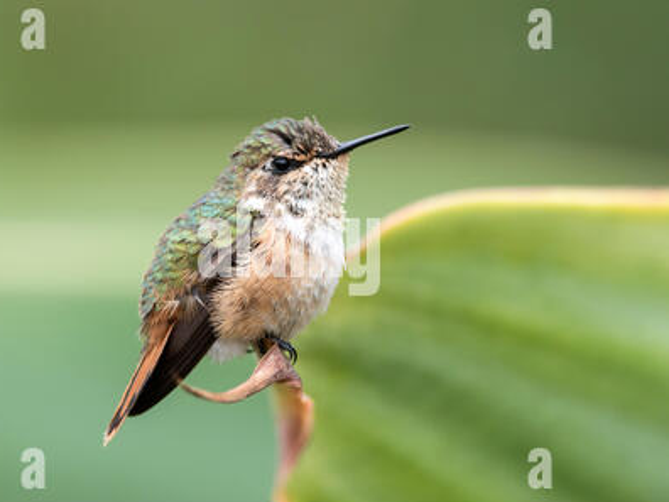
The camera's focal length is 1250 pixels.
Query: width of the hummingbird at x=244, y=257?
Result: Best guess: 2.5 cm.
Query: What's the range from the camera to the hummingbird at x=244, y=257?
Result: Approximately 18.7 cm.
